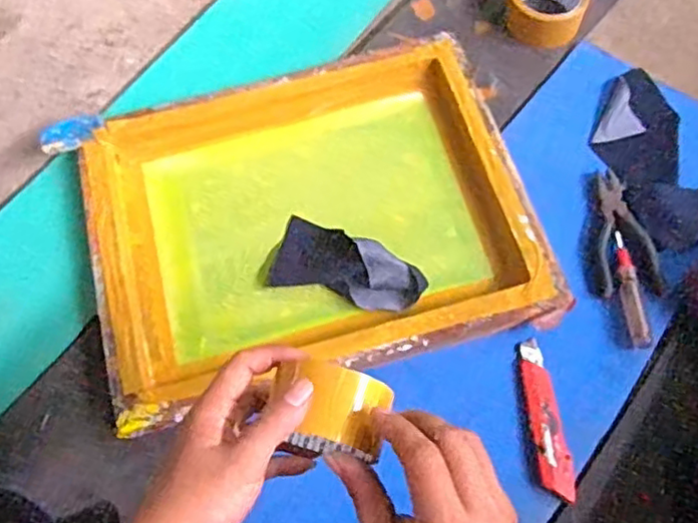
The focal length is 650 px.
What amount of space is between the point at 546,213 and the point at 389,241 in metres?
0.18

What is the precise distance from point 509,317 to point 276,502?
286 mm

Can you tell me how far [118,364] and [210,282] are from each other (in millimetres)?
132

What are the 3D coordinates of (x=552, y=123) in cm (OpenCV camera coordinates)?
(23.8, -16.2, 76.7)

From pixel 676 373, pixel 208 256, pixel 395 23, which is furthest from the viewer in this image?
pixel 395 23

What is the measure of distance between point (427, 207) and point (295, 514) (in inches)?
13.83

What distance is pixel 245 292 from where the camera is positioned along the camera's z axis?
714mm

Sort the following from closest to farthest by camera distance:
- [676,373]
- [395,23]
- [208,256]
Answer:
[676,373] < [208,256] < [395,23]

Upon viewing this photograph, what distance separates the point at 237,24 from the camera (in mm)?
845

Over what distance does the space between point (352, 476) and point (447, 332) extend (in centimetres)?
27.3

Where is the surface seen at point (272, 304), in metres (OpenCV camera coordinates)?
(-0.083, 0.046, 0.708)

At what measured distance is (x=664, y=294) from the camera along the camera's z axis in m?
0.68

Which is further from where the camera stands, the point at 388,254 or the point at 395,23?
the point at 395,23

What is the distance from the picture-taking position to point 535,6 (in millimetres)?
801

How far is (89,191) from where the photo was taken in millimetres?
717

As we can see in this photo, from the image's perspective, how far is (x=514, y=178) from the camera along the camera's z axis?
70.4 cm

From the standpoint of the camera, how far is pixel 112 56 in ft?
2.81

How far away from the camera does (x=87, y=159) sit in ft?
2.39

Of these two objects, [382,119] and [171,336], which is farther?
[382,119]

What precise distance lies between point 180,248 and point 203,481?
0.39 metres

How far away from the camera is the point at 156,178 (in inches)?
29.43

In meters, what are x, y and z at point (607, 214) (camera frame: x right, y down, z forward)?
(0.282, -0.051, 0.714)

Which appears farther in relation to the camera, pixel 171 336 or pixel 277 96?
pixel 277 96
